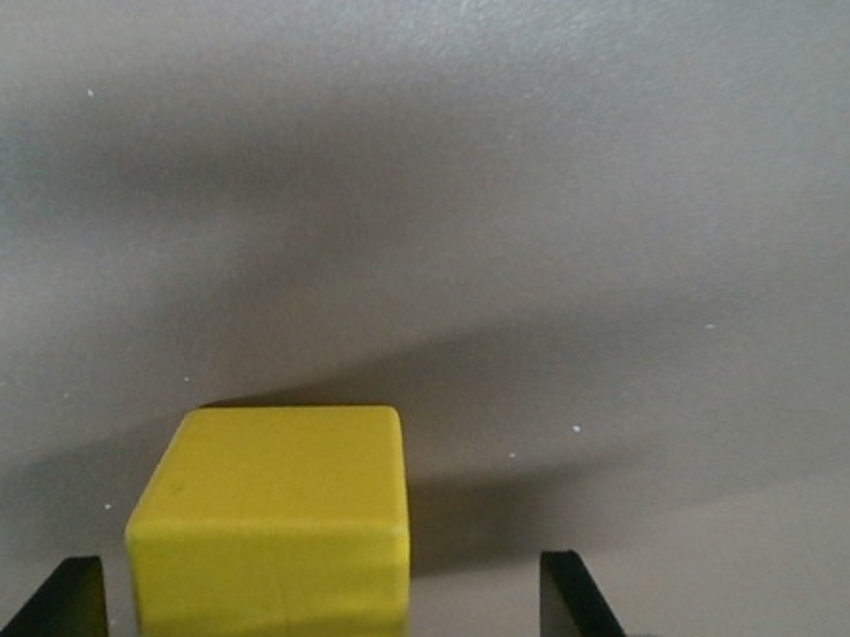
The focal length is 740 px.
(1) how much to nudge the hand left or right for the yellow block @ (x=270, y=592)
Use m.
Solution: 0.008 metres to the left to line up with the yellow block @ (x=270, y=592).
